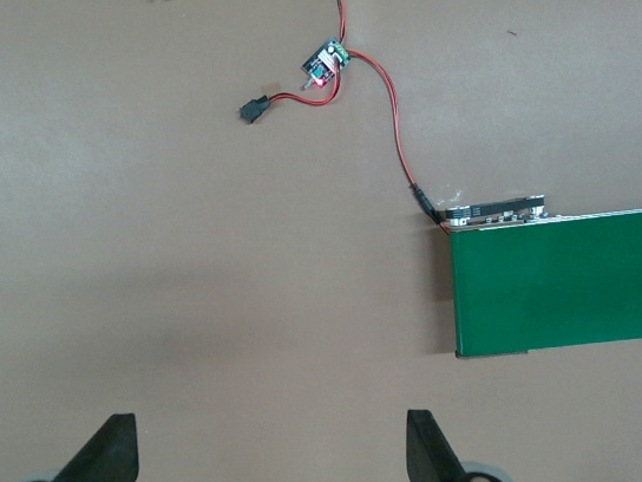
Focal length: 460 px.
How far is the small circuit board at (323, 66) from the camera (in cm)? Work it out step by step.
Real span ≈ 6.4 cm
Edges: (303, 86), (343, 47)
Apparent span = sqrt((343 - 303)^2 + (86 - 47)^2) = 56 px
Depth = focal length * real span / apparent span = 460 * 6.4 / 56 = 52.6 cm
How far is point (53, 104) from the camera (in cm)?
56.6
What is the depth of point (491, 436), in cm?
62.7
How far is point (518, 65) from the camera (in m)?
0.547
